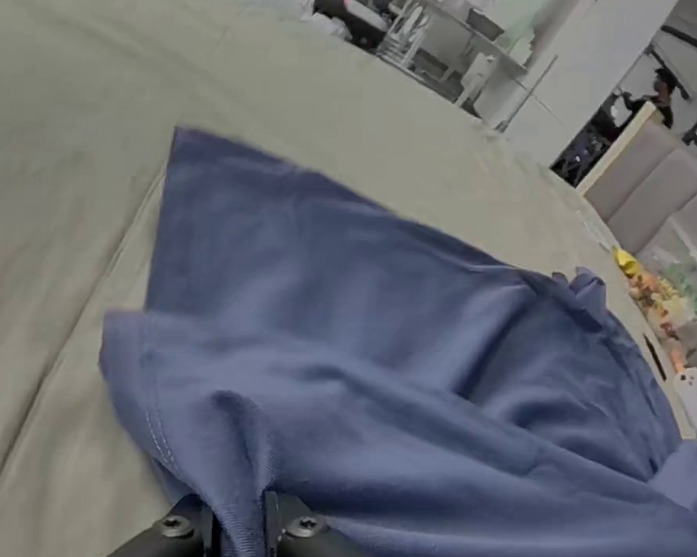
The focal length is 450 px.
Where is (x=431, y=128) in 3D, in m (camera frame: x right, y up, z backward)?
(0.148, 0.253, -0.740)

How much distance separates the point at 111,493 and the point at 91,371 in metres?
0.052

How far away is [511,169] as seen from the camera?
2.969 feet

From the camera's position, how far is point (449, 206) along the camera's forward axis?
0.512 m

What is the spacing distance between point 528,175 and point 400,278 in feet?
2.654

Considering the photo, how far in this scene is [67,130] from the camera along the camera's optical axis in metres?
0.247

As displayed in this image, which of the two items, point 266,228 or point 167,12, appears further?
point 167,12

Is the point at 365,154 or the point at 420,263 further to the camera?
the point at 365,154

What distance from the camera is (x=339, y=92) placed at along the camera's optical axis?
1.980 ft

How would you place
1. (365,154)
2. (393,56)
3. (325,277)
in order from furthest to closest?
(393,56), (365,154), (325,277)

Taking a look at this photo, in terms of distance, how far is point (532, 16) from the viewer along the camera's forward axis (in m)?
3.364

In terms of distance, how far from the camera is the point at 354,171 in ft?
1.409

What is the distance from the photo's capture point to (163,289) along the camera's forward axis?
7.89 inches

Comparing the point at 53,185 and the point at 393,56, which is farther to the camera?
the point at 393,56

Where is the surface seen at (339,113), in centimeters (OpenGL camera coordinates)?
(-0.4, 20.4, -53.7)

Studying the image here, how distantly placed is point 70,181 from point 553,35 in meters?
4.176

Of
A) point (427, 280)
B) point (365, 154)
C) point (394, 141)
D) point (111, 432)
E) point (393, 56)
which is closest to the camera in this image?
point (111, 432)

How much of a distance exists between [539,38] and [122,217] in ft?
14.250

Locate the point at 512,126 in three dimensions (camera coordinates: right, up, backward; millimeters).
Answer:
(1399, 1240, -3484)

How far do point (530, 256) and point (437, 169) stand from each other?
0.165m

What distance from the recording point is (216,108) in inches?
14.72

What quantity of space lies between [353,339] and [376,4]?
4.388m

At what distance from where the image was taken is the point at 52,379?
5.56 inches
